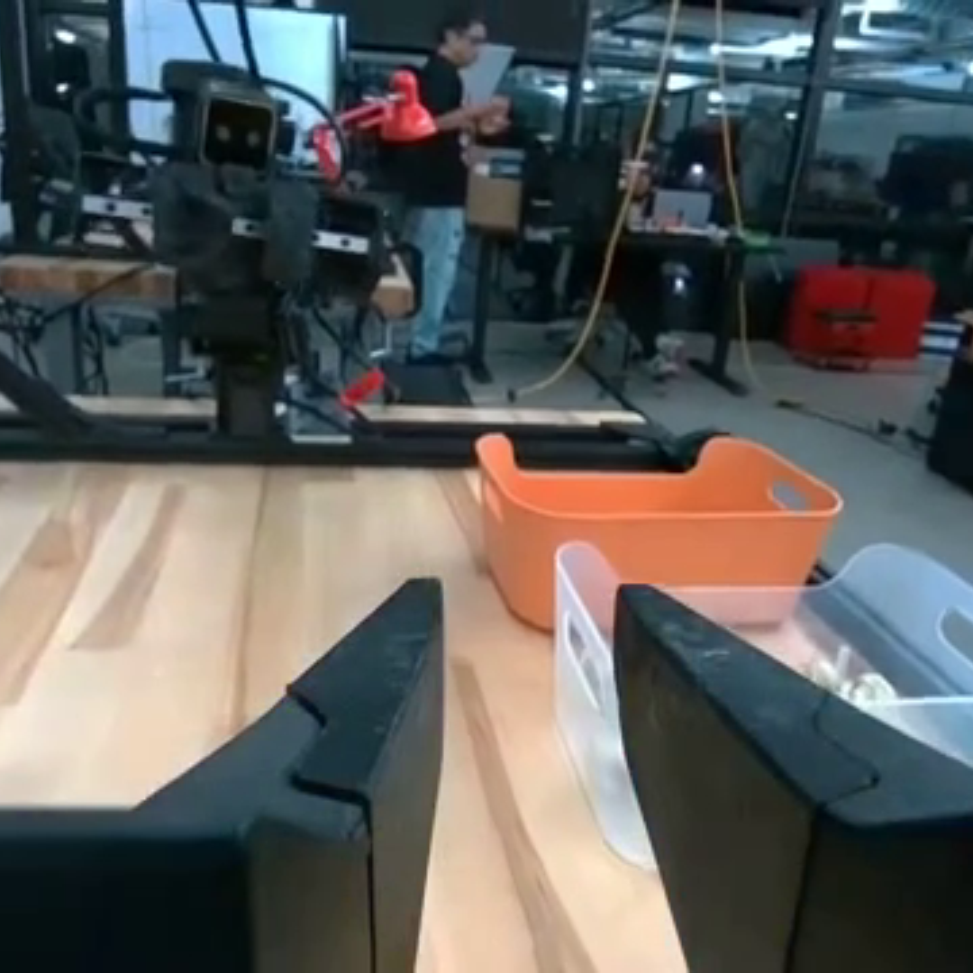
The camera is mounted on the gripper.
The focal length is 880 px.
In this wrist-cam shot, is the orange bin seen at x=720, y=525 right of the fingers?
Yes.
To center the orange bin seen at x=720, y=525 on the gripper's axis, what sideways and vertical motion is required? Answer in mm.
It's 128mm right and 135mm down in the gripper's frame.
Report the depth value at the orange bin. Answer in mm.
482mm from the camera.
